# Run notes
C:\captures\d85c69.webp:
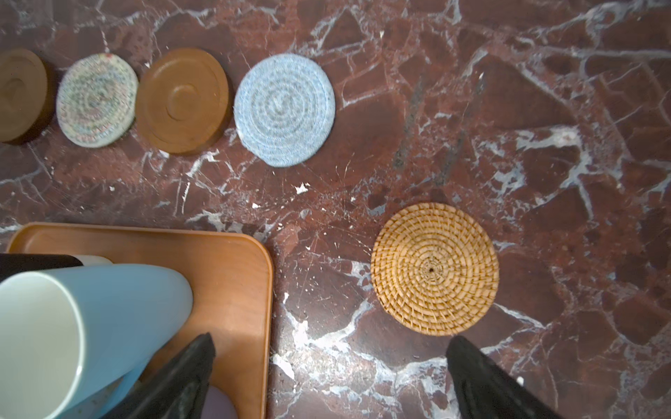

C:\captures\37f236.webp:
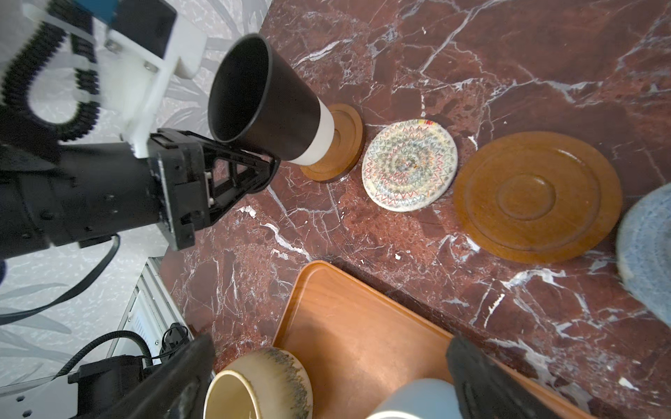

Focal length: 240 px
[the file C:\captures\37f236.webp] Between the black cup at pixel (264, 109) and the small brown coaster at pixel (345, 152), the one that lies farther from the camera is the small brown coaster.
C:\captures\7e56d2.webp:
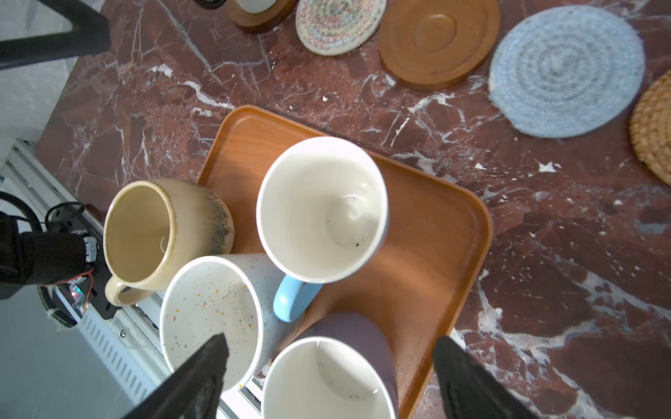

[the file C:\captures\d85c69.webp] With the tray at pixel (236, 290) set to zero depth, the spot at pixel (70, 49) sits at 6 cm.
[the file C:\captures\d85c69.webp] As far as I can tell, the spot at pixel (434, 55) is 23 cm from the camera.
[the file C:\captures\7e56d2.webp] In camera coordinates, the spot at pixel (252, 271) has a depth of 17 cm.
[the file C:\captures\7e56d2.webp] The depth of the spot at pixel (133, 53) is 38 cm.
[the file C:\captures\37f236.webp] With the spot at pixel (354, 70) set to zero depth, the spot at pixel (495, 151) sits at -13 cm.
